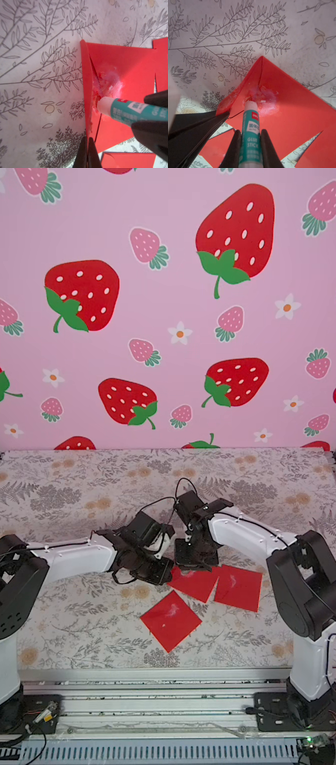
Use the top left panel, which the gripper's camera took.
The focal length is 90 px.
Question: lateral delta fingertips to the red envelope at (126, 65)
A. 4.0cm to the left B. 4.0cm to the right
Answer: B.

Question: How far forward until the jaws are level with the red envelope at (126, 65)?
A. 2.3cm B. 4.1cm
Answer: B.

